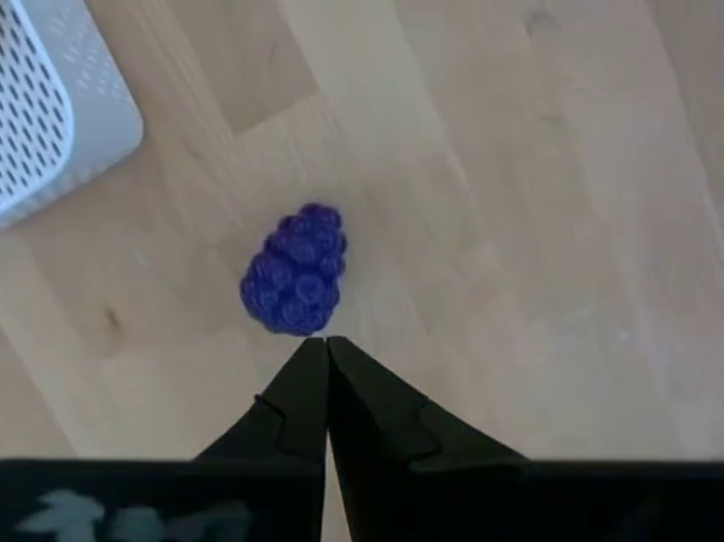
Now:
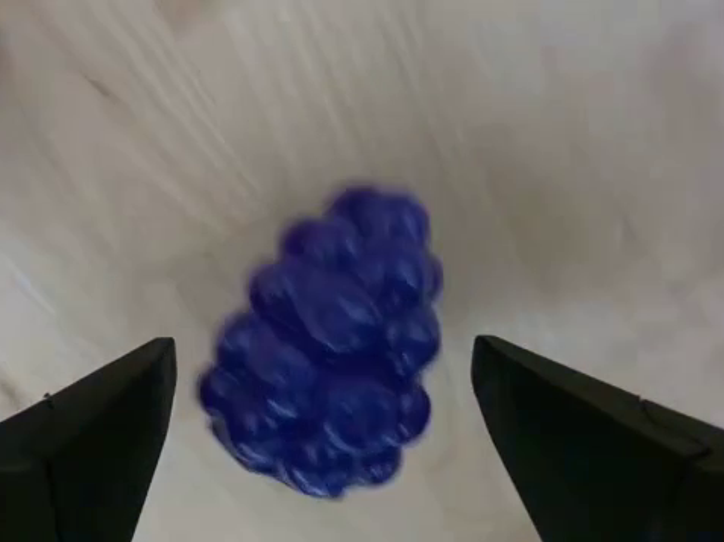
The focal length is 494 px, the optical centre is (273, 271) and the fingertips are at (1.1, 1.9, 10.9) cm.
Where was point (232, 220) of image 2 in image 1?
[254, 220]
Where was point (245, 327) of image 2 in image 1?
[262, 258]
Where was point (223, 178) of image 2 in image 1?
[251, 199]
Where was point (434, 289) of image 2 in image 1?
[342, 248]
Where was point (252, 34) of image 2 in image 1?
[268, 136]
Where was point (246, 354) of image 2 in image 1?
[264, 267]
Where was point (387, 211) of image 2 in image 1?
[323, 212]
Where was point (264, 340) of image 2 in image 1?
[271, 263]
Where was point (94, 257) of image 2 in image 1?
[178, 236]
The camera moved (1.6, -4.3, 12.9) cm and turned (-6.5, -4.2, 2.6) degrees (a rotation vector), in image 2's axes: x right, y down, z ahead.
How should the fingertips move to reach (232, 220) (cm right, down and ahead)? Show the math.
Same point in image 1: (254, 220)
Lens distortion: small
Corrected for the turn = (254, 220) rotated by (6.5, 4.2, -2.6) degrees = (287, 163)
Shift in y = 163 − 220 = -57 px
Pixels from centre = 163 − 271 = -108 px
Depth = (focal length × move down − pixels from centre × move ahead) / shift = (494 × (-4.3) − (-108) × 12.9) / (-57) = (-2124.2 − (-1393.2)) / (-57) = -731 / (-57) = 12.8 cm
Right of the camera = (x − centre x) × depth / focal length = (232 − 273) × 12.8 / 494 = -1.1 cm
Down from the camera = (y − centre y) × depth / focal length = (220 − 271) × 12.8 / 494 = -1.3 cm
Offset = (right, down, depth) − fingertips = (-1.1, -1.3, 12.8) − (1.1, 1.9, 10.9) = (-2.2, -3.2, 1.9) cm
Would closing now pinch that exact spot? no
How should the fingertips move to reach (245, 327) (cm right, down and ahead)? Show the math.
Same point in image 1: (262, 258)
Lens distortion: small
Corrected for the turn = (262, 258) rotated by (6.5, 4.2, -2.6) degrees = (296, 201)
Shift in y = 201 − 327 = -126 px
Pixels from centre = 201 − 271 = -70 px
Depth = (focal length × move down − pixels from centre × move ahead) / shift = (494 × (-4.3) − (-70) × 12.9) / (-126) = (-2124.2 − (-903)) / (-126) = -1221.2 / (-126) = 9.7 cm
Right of the camera = (x − centre x) × depth / focal length = (245 − 273) × 9.7 / 494 = -0.5 cm
Down from the camera = (y − centre y) × depth / focal length = (327 − 271) × 9.7 / 494 = 1.1 cm
Offset = (right, down, depth) − fingertips = (-0.5, 1.1, 9.7) − (1.1, 1.9, 10.9) = (-1.6, -0.8, -1.2) cm
Would closing now pinch that exact spot? maybe
